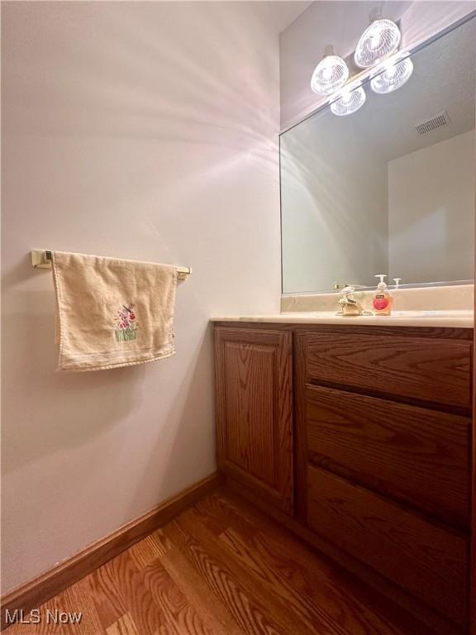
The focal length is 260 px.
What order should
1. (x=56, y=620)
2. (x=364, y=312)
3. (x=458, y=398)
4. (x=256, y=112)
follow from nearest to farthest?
(x=458, y=398), (x=56, y=620), (x=364, y=312), (x=256, y=112)

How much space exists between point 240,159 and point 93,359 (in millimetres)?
1149

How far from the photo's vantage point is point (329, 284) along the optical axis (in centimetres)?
143

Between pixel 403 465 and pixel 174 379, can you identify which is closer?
pixel 403 465

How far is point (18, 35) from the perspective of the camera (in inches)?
28.0

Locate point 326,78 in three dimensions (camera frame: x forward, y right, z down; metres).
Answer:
(1.29, 0.44, -1.19)

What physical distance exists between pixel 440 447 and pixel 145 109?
137cm

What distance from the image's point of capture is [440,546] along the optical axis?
0.58m

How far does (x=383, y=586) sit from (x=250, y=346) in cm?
77

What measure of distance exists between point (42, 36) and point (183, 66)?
51cm

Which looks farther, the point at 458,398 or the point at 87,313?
the point at 87,313

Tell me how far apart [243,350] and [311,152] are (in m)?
1.25

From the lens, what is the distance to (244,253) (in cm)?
132

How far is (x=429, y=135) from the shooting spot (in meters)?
1.11

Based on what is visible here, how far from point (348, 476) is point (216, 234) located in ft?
3.39

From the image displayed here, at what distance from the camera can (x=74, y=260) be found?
2.43 feet

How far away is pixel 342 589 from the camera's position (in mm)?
766

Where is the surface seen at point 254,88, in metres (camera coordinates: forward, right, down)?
(1.36, 0.08, -1.20)

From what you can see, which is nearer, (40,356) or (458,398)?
(458,398)

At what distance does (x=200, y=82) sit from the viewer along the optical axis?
44.0 inches

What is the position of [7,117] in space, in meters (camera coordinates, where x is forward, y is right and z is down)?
(0.70, -0.62, -0.54)

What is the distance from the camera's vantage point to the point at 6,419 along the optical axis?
0.71 metres

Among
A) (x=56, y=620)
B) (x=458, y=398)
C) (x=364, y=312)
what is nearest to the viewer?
(x=458, y=398)
